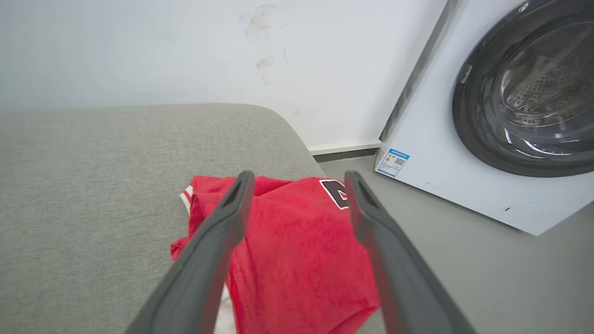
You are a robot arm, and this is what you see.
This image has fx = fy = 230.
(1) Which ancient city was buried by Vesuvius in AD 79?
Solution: Pompeii.
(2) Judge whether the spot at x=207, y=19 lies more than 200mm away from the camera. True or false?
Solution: true
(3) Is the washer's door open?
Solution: No, the washer's door is closed.
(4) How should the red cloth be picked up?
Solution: Pinch a raised fold between the fingers and lift slowly so it doesn't slip or snag.
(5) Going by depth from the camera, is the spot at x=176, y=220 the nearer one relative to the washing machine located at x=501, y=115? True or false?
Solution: true
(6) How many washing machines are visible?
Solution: Just one.
